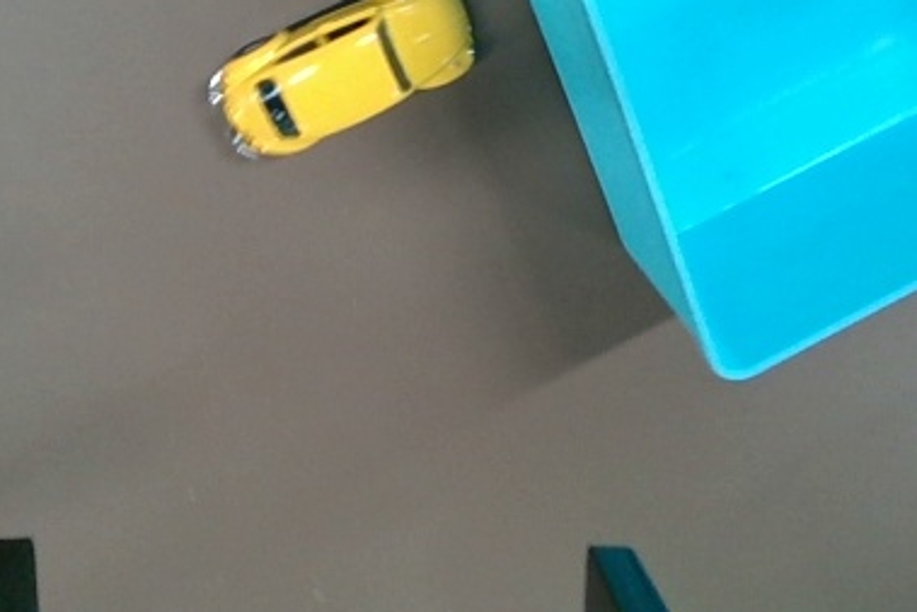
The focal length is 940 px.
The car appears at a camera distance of thirty-seven centimetres.
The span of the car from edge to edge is five centimetres.
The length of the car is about eleven centimetres.
